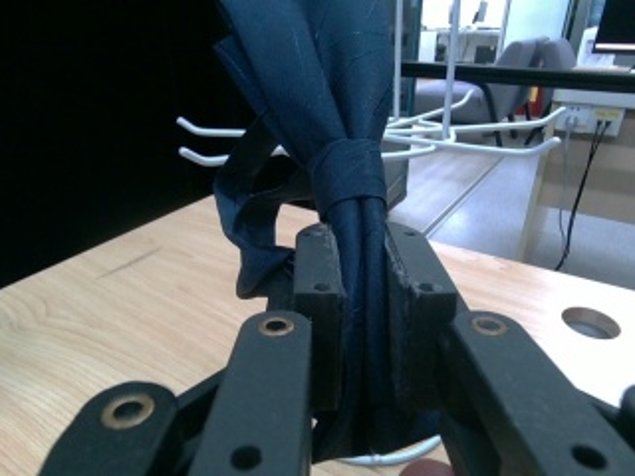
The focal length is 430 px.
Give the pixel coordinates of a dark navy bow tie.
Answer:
(340, 127)

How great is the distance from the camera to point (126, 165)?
1.07 m

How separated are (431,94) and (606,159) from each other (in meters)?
1.76

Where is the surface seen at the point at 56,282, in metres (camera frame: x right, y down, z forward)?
(-0.291, 0.050, 0.482)

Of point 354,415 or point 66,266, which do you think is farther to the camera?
point 66,266

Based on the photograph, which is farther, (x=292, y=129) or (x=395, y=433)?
(x=292, y=129)

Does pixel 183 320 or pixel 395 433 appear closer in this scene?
pixel 395 433

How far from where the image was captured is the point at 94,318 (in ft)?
1.40

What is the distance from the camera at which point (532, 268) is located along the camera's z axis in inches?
19.54

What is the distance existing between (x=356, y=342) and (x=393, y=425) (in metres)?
0.02

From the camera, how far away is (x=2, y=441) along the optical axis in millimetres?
303

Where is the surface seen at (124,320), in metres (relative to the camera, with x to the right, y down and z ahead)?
(-0.188, 0.080, 0.420)

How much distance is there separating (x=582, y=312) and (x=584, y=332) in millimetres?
34

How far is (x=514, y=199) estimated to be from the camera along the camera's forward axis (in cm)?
234.2

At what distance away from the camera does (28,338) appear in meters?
0.40

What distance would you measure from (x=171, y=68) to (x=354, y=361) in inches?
47.66

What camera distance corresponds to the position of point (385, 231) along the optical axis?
0.10m

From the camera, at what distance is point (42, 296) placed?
459 mm
